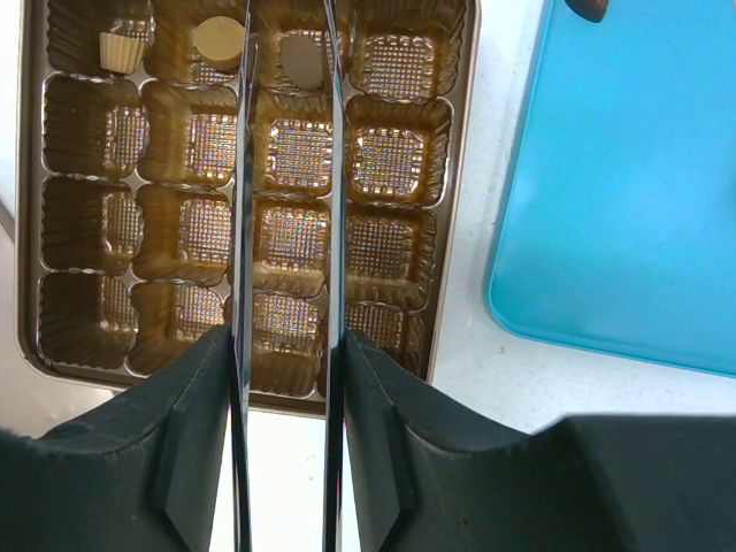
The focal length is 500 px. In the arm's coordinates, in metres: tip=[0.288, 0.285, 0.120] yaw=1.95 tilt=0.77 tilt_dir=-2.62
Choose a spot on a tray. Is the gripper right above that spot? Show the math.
Tray: pixel (616, 207)
Where the gripper would land: (317, 288)
Gap right in the picture ~ 0.142 m
Gap up in the picture ~ 0.040 m
Picture right, in the arm's axes = (cos(yaw), sin(yaw)) = (cos(1.95), sin(1.95)) = (-0.370, 0.929)
Picture up, in the arm's axes = (-sin(yaw), cos(yaw)) = (-0.929, -0.370)
Move = gap right * picture right + gap up * picture up = 0.142 * (-0.370, 0.929) + 0.040 * (-0.929, -0.370) = (-0.090, 0.117) m
New position = tip + move = (0.288, 0.285) + (-0.090, 0.117) = (0.198, 0.402) m
Distance to move = sqrt((-0.090)**2 + 0.117**2) = 0.148 m
Lined up (within 0.02 m)? 0.148 >= 0.02, so no
